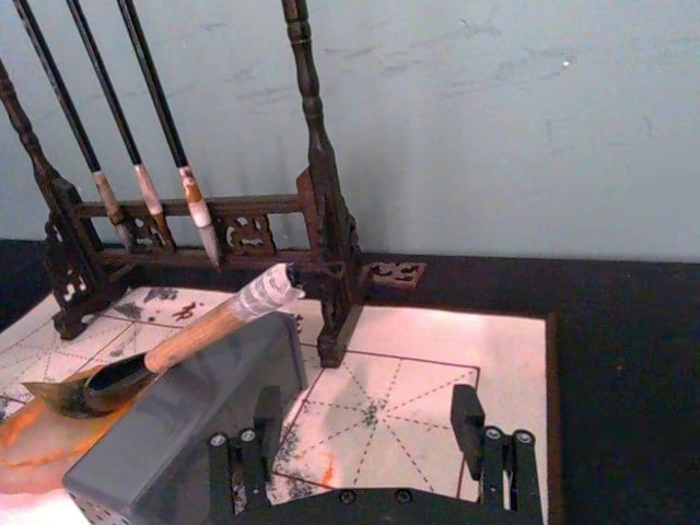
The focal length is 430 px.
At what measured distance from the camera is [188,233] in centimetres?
50.7

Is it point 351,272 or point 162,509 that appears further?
point 351,272

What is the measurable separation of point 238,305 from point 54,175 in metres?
0.288

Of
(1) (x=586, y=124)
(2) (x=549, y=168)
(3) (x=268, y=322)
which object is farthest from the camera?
(2) (x=549, y=168)

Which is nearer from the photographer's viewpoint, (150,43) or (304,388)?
(304,388)

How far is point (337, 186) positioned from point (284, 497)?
0.184 metres

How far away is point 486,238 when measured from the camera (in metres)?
0.383

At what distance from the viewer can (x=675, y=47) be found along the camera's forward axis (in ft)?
0.886

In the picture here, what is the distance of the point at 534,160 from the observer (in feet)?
1.094

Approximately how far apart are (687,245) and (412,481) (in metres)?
0.283

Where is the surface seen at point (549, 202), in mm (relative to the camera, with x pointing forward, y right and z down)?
(346, 163, -49)

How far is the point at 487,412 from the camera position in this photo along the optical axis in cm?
24.2

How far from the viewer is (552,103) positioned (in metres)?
0.309

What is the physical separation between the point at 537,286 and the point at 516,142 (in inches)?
4.42

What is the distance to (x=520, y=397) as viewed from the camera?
24.7 centimetres

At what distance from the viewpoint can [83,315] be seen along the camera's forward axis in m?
0.387

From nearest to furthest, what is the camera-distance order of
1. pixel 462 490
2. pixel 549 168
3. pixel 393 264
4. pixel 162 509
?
pixel 162 509
pixel 462 490
pixel 549 168
pixel 393 264

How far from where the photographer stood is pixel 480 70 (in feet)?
1.032

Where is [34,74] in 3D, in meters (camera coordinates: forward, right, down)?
(0.469, -0.344, -0.207)

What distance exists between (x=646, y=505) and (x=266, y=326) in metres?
0.201

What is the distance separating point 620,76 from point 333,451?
0.303 metres

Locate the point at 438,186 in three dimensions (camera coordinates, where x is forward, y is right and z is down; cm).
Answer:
(37.2, 7.8, -6.6)

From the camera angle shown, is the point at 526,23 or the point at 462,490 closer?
the point at 462,490
